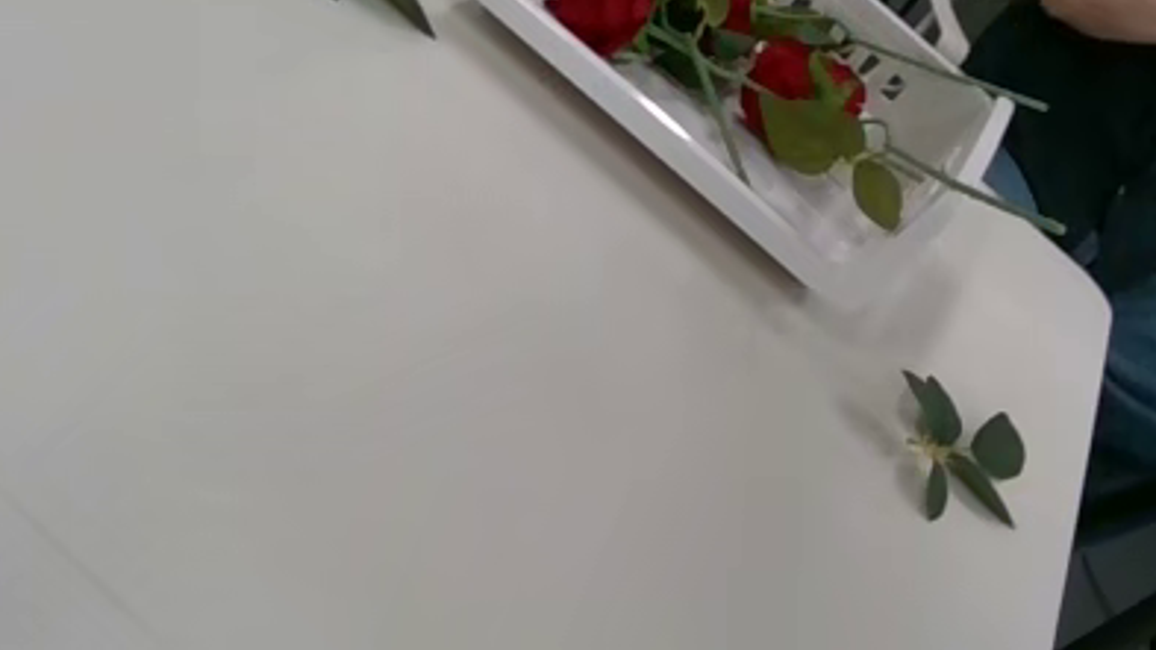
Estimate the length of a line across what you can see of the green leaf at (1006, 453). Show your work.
Physical size ≈ 4.1 cm
Edge pixels: (980, 427), (1022, 469)
Size in pixels = sqrt((1022 - 980)^2 + (469 - 427)^2) = 59 px
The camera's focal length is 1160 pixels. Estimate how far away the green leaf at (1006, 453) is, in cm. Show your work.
Depth = focal length * physical size / size in pixels = 1160 * 4.1 / 59 = 80.6 cm
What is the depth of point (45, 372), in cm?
41.8
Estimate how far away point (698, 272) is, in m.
0.712
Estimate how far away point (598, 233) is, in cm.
68.1
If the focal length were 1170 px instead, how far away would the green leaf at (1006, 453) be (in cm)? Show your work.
Depth = focal length * physical size / size in pixels = 1170 * 4.1 / 59 = 81.3 cm
